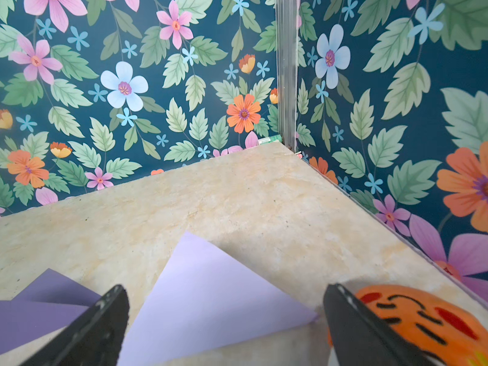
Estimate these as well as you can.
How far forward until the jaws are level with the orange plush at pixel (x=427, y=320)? About 1.3 cm along the axis.
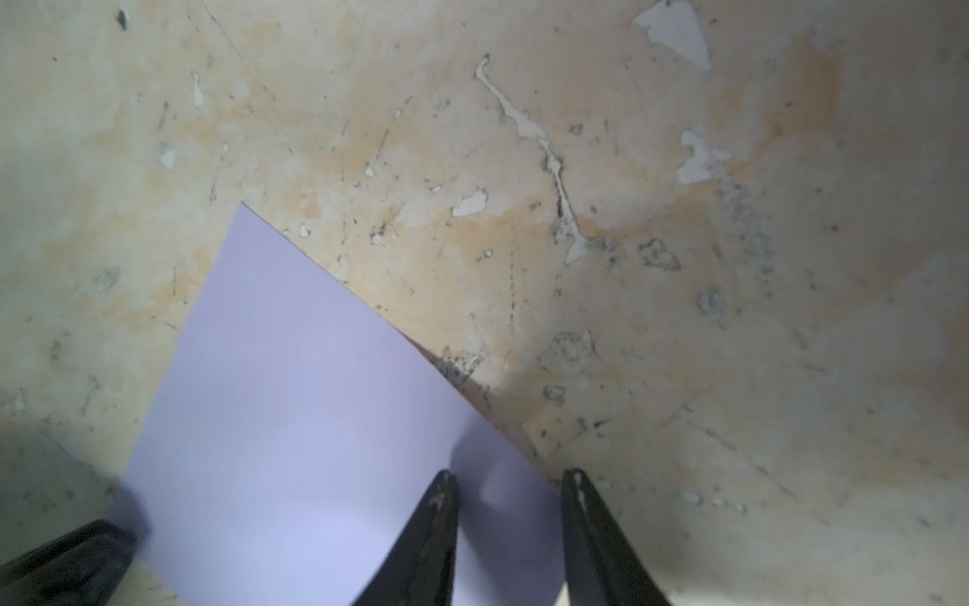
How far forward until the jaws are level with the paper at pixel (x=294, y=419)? About 2.3 cm along the axis.
